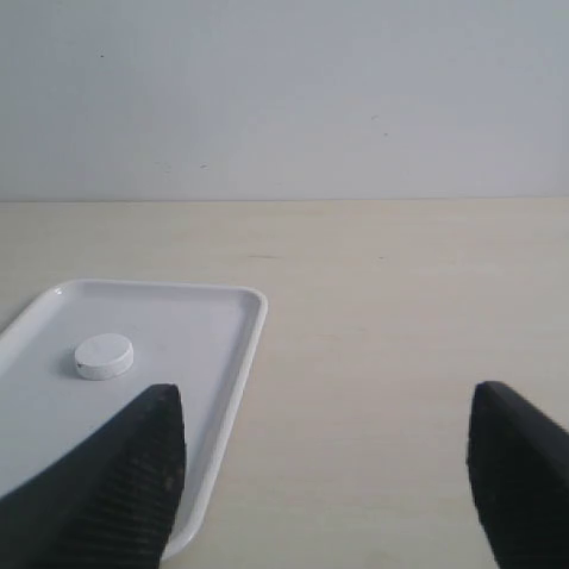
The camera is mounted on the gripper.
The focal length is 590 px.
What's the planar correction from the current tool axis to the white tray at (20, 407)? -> You'd move 200 mm left and 155 mm down.
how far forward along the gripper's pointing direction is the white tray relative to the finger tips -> About 238 mm along the axis.
